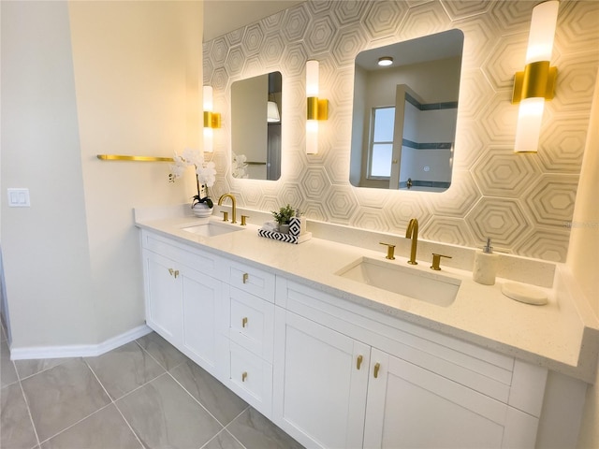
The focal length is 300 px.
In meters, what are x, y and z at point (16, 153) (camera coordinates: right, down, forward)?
(-1.62, -0.40, 1.69)

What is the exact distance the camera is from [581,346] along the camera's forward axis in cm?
69

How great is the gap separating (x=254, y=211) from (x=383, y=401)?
4.76ft

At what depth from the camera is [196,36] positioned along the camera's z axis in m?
2.27

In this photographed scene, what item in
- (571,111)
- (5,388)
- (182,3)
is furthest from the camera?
(182,3)

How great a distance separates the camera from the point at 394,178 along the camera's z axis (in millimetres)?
1521

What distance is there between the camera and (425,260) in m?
1.44

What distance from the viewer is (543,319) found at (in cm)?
92

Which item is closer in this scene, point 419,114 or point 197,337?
point 419,114

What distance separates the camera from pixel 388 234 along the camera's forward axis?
154 cm

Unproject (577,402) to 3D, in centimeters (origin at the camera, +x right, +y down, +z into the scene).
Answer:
(69, 44, 73)

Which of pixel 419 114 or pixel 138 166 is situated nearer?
pixel 419 114

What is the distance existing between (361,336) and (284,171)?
1221mm

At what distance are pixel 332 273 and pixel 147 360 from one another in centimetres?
153

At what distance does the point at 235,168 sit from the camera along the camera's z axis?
2.29 metres

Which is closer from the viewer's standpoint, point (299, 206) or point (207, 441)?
point (207, 441)

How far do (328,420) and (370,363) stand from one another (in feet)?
1.22

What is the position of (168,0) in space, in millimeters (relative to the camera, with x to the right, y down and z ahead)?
(-908, -1558, 2053)

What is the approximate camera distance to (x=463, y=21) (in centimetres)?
127

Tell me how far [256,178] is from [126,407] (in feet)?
5.12

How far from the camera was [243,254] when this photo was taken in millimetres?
1442

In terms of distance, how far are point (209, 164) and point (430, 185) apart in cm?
152

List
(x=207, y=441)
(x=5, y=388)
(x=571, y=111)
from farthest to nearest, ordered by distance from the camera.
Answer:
(x=5, y=388)
(x=207, y=441)
(x=571, y=111)
